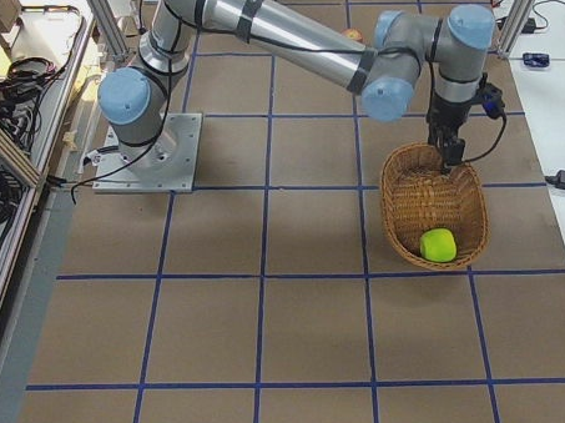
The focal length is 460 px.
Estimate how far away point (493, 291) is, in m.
1.039
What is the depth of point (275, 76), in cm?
138.4
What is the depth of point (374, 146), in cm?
125.0
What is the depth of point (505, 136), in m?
1.263
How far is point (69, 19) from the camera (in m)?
2.516
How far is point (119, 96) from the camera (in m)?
1.025
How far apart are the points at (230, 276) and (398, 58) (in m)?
0.614
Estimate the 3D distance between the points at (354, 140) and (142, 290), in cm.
66.4
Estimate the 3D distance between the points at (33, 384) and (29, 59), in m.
1.983
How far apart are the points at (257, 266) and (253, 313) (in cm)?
11.4
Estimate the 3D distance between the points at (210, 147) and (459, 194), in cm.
66.9
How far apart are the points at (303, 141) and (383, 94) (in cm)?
55.8
